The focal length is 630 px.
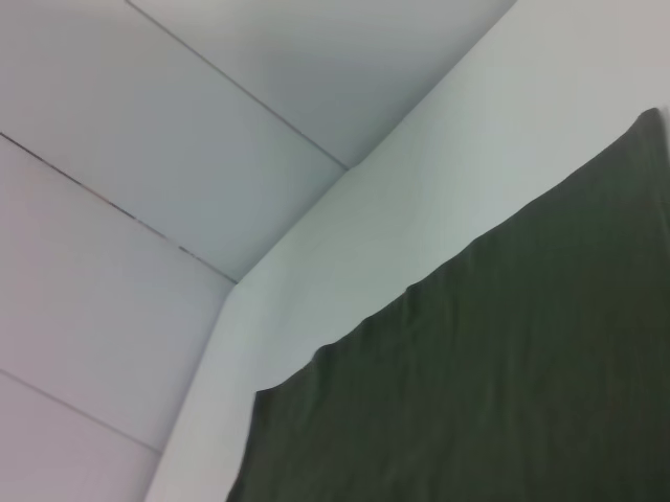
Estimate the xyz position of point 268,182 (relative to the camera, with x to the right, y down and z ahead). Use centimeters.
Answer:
(-12.8, -12.5, 111.9)

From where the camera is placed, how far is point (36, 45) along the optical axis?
101.6 centimetres

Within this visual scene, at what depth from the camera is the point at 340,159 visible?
106.2 cm

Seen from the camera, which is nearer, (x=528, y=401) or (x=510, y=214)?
(x=528, y=401)

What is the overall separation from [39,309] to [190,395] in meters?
0.279

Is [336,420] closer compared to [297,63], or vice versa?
[336,420]

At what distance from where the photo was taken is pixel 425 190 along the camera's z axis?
717 mm

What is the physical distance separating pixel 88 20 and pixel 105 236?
382mm

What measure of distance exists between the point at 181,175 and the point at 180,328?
282 millimetres

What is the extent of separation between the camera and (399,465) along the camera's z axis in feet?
1.488

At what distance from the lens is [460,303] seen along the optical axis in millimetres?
513

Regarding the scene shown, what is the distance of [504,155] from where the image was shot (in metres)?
0.604

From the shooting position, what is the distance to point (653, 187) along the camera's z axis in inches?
15.76

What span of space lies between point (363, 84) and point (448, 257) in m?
0.474

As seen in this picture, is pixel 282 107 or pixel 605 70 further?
pixel 282 107

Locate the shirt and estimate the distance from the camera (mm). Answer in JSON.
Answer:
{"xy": [492, 366], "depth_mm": 431}

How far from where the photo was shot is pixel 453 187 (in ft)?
2.160

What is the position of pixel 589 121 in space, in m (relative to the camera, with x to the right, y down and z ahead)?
(0.199, -0.105, 0.511)
